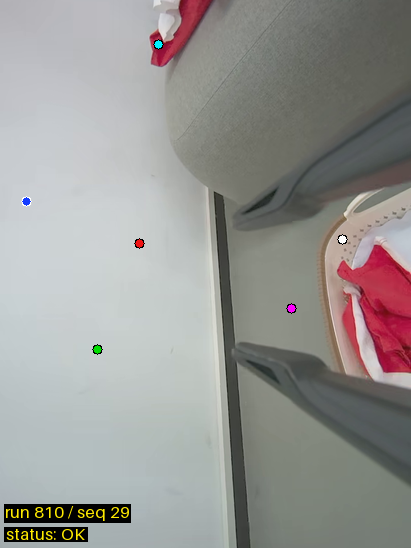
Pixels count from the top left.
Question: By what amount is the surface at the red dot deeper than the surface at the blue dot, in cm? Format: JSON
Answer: {"result_cm": 12.4}

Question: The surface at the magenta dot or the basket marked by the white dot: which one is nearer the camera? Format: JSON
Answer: {"result": "basket marked by the white dot"}

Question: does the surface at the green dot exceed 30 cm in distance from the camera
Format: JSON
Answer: {"result": true}

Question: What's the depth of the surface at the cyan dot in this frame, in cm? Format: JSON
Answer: {"result_cm": 51.7}

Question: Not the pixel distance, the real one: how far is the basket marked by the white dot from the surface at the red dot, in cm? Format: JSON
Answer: {"result_cm": 45.9}

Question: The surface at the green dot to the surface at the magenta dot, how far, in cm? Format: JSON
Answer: {"result_cm": 42.8}

